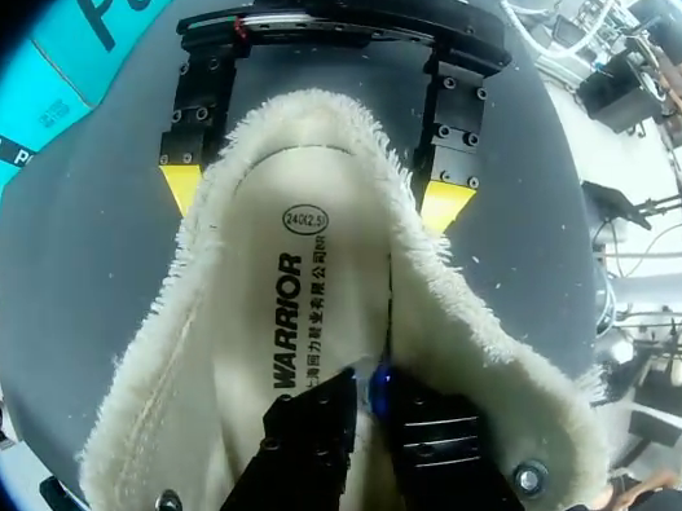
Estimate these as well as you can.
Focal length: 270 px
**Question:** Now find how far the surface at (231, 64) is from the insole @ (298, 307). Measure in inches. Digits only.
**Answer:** 4.0

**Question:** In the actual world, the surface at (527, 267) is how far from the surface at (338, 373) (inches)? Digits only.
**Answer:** 4.6

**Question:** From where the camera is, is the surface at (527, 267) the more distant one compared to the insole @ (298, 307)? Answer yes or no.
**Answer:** Yes

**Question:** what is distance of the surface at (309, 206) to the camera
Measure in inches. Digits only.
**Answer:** 4.3

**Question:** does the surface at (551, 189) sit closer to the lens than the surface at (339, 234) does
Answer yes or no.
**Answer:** No

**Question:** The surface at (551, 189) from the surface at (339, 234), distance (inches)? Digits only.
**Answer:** 5.8

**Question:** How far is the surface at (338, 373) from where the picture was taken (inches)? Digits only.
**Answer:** 4.0

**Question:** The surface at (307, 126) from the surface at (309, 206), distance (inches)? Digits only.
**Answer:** 1.3

